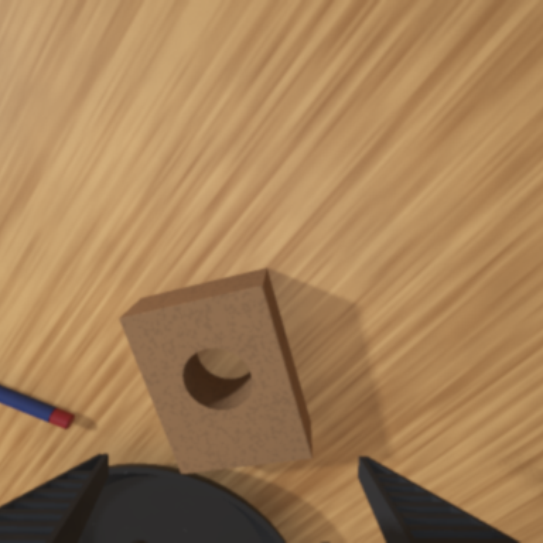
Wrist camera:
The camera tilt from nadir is 18°.
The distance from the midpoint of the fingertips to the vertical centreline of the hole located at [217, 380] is 1.0 inches.
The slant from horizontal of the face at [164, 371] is 0°.
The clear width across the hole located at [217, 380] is 1.4 inches.
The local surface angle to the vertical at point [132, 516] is 90°.
